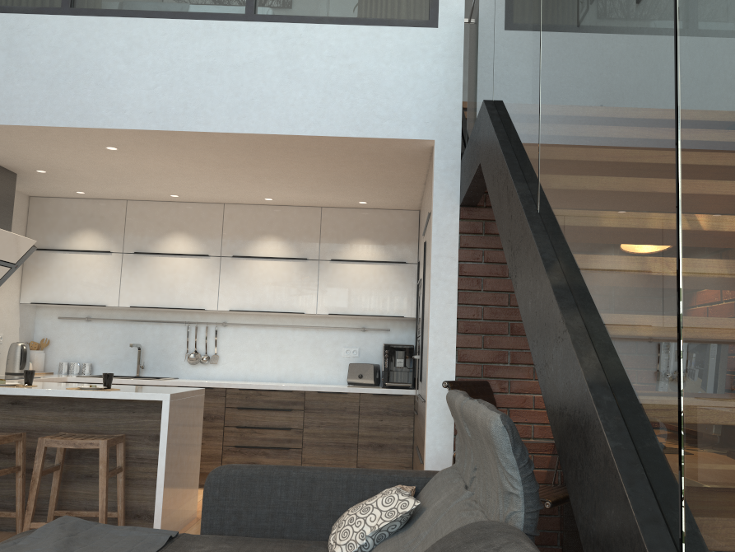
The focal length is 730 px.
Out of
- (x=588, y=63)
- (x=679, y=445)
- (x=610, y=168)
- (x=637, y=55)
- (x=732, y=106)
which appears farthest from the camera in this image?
(x=588, y=63)

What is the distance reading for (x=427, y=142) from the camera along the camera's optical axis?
441cm

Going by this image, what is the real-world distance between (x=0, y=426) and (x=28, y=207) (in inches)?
105

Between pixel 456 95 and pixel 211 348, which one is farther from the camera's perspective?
pixel 211 348

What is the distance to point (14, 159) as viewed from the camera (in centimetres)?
524

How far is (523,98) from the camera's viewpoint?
2.49 meters

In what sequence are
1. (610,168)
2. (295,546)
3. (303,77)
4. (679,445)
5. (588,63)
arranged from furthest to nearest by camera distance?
(303,77), (295,546), (588,63), (610,168), (679,445)

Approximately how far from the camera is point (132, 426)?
443cm

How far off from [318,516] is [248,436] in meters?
3.24

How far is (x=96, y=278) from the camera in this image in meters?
6.43

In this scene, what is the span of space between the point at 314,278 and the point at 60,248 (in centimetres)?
225

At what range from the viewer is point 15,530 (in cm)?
438

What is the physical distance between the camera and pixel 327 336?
662 centimetres

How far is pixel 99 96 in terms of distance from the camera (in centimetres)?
443

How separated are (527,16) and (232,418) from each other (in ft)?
14.4

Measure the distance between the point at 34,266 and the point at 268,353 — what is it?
2.17m

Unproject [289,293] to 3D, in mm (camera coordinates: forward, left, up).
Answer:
(6357, 678, -153)

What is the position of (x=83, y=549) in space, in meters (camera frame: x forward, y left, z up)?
(2.41, 0.92, -0.89)

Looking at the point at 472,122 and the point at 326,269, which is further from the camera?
the point at 326,269

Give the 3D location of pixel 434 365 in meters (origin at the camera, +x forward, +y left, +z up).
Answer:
(4.19, -0.38, -0.51)

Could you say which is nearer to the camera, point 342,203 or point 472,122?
point 472,122

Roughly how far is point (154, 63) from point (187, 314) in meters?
2.79

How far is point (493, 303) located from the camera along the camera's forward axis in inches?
166
